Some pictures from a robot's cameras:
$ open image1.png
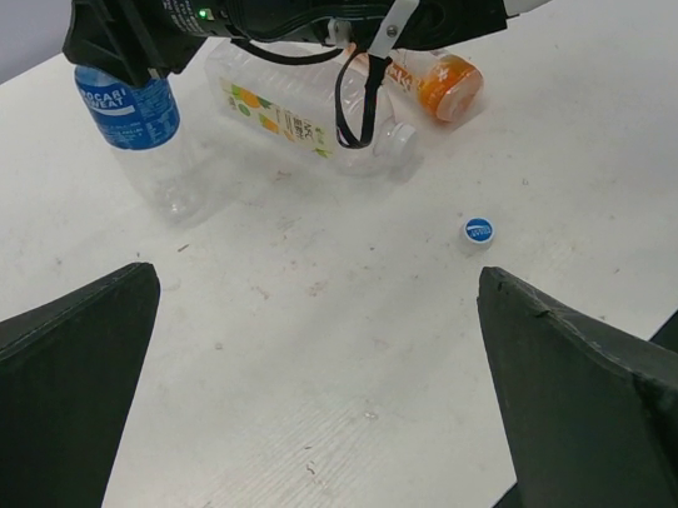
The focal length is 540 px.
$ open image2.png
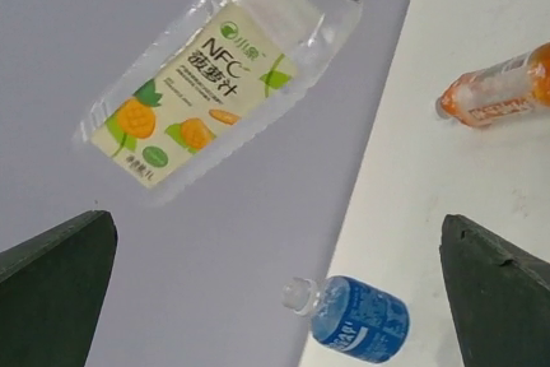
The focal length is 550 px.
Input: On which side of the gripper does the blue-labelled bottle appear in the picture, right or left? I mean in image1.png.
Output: left
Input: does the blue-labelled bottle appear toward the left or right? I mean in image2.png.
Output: right
